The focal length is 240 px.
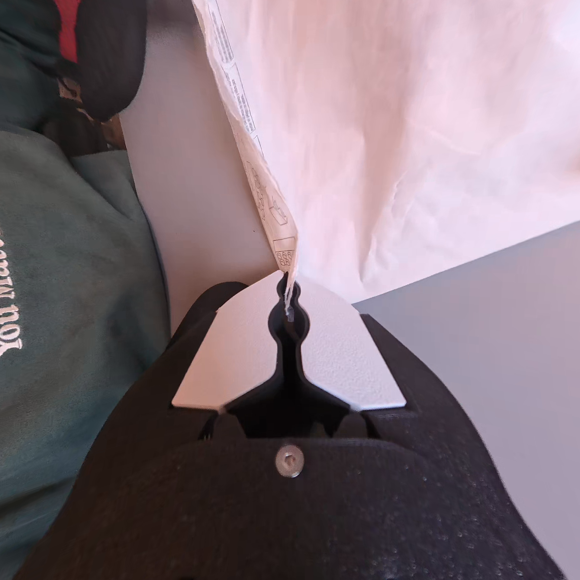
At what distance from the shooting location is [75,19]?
0.913 feet

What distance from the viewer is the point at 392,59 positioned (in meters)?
0.10

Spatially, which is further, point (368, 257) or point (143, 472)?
point (368, 257)

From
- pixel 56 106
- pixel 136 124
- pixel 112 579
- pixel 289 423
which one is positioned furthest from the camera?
pixel 56 106

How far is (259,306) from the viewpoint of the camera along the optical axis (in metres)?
0.10

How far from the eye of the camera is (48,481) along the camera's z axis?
18.9cm

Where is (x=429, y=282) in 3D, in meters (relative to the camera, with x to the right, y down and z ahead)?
(0.059, -0.003, 0.103)

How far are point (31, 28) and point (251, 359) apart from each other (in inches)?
17.48

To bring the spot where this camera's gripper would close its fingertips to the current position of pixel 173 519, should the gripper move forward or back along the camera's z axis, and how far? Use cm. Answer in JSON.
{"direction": "back", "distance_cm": 10.2}

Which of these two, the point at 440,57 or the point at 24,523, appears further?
the point at 24,523

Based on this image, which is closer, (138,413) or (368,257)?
(138,413)

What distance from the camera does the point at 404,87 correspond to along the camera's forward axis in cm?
9.9

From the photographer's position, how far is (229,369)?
0.07m

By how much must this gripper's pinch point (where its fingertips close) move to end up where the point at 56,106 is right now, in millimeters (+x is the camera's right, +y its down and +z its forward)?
(-292, -221, 160)

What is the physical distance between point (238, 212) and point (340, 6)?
11.5 cm

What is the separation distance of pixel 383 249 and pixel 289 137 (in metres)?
0.09

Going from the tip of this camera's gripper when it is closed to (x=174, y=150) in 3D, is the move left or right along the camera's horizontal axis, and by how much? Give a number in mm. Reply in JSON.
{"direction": "left", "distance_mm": 103}

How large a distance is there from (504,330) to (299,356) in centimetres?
7.7

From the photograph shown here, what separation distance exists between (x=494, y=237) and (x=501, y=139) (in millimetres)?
34

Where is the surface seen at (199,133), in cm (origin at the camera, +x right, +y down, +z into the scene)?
(-7.2, -12.5, 19.4)

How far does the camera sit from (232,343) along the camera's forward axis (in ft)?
0.27

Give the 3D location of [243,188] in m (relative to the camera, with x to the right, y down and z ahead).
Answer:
(-0.032, -0.070, 0.168)

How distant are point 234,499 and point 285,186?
5.39 inches

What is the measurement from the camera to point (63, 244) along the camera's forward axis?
0.21m

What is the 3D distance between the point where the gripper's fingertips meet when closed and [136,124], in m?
0.26

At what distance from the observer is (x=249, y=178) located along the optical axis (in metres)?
0.15

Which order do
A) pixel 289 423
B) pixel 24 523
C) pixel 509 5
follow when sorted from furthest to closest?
1. pixel 24 523
2. pixel 289 423
3. pixel 509 5
